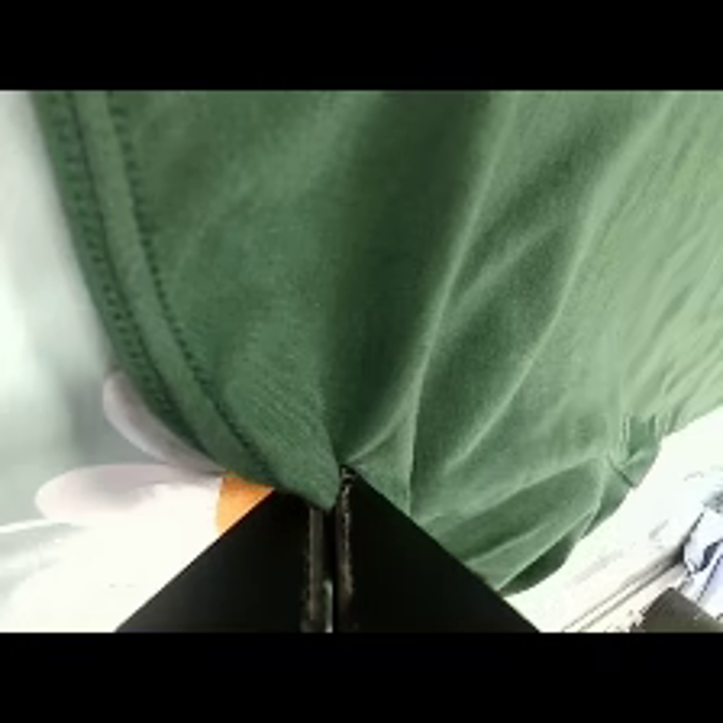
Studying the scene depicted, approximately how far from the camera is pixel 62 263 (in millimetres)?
102

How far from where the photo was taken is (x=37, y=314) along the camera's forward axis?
0.104 meters

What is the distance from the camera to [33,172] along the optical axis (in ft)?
0.307

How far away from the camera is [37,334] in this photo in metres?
0.106

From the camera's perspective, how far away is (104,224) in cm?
9.8

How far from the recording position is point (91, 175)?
0.309 feet
